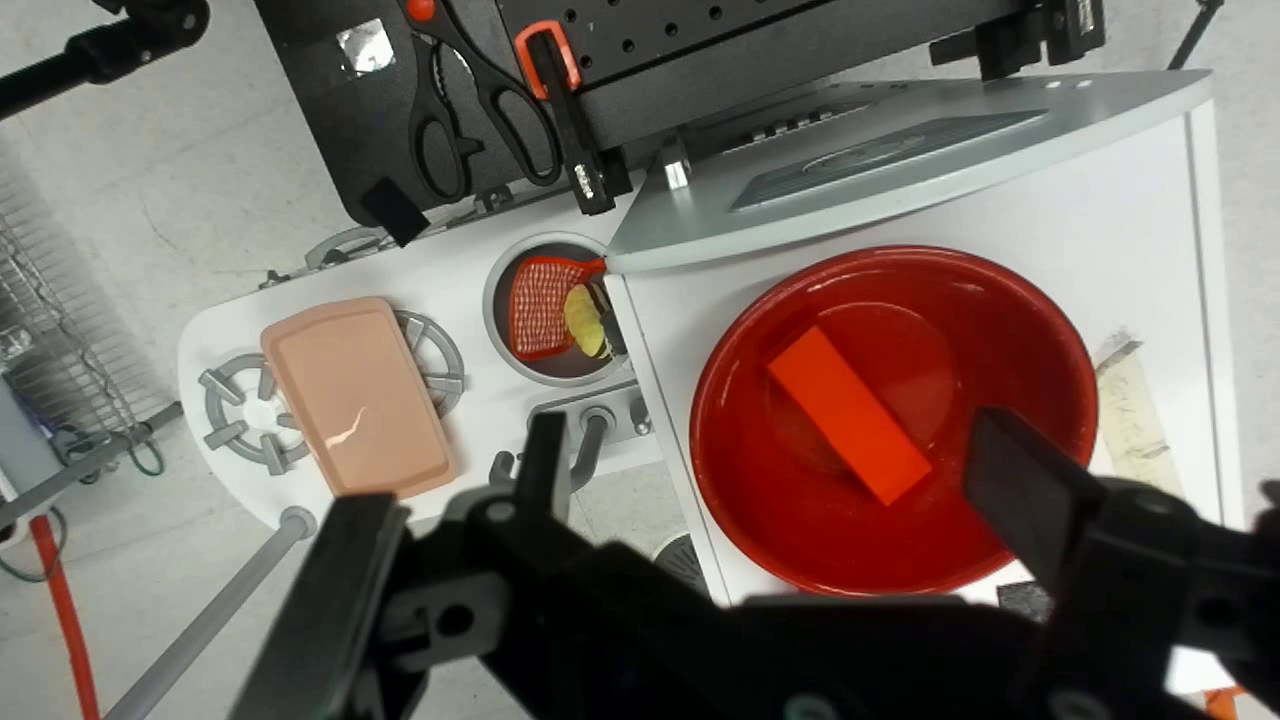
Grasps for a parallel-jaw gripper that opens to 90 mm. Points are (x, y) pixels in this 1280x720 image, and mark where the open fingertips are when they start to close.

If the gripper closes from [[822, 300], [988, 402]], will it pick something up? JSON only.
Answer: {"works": false, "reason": "misses"}

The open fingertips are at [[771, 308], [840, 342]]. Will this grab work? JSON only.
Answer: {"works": false, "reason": "finger_hits_object"}

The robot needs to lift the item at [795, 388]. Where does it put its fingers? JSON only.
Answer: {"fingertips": [[789, 427], [894, 372]]}

